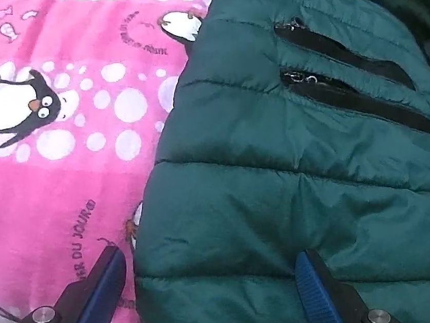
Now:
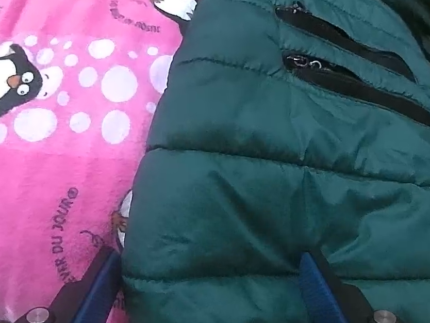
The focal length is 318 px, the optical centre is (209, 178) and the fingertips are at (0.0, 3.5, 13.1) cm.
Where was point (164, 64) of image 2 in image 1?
[171, 85]
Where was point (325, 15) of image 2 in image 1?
[323, 28]
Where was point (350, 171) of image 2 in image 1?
[344, 177]
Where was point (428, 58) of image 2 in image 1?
out of view
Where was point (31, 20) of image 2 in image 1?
[47, 46]
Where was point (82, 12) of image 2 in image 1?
[94, 37]
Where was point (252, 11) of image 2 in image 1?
[251, 31]
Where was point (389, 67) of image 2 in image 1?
[387, 76]
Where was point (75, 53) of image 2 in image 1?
[89, 78]
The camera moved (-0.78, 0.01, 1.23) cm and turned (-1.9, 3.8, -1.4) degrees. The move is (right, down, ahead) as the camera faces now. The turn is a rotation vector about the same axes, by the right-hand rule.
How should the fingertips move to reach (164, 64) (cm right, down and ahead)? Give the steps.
Match in image 1: (171, 85)
Lens distortion: too large to triangulate
Estimated depth ≈ 15.2 cm
Right of the camera ≈ -2.2 cm
Down from the camera ≈ -5.7 cm
Offset = (right, down, depth) - fingertips = (-2.2, -5.7, 15.2) - (0.0, 3.5, 13.1) = (-2.2, -9.2, 2.1) cm
Between the fingers? no
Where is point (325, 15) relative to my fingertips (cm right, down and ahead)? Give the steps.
Match in image 1: (323, 28)
Lens distortion: too large to triangulate
Estimated depth ≈ 17.7 cm
Right of the camera ≈ 7.5 cm
Down from the camera ≈ -10.6 cm
Offset = (right, down, depth) - fingertips = (7.5, -10.6, 17.7) - (0.0, 3.5, 13.1) = (7.5, -14.1, 4.6) cm
Between the fingers? no
